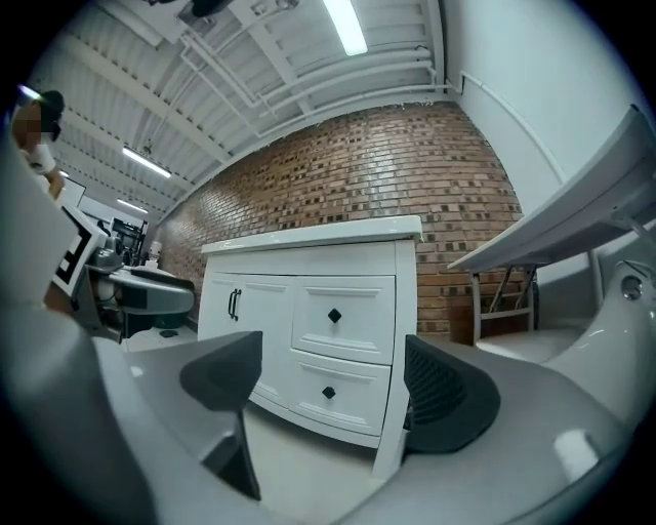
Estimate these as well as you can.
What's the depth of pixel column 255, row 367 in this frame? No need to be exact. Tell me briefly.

It's about 7 cm away.

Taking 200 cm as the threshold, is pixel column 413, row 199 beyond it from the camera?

no

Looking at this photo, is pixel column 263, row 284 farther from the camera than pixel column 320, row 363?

yes

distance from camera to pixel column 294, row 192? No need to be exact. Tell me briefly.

Somewhere near 125 cm.

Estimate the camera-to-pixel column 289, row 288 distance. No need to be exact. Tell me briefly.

Maybe 47 cm.

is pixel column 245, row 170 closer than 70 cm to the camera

no

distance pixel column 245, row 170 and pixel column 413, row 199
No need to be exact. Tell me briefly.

Roughly 211 cm in a straight line.

